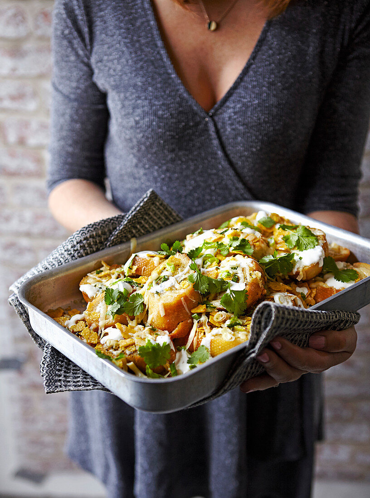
<question>What width must the gripper clear to close on the bread roll piece @ (171, 294) in cm? Leave out the unit.</question>
<answer>5.6</answer>
<question>How long does the bread roll piece @ (171, 294) measure from end to end in cm? Leave out the unit.</question>
<answer>8.2</answer>
<question>Compute the depth of the coriander leaf @ (278, 264) in camera coordinates. (in cm) Leave out the unit.</question>
<answer>78.2</answer>
<question>Please estimate the real-world length of the coriander leaf @ (278, 264), taking its longest visible dimension. (in cm) Leave out the unit.</question>
<answer>3.8</answer>
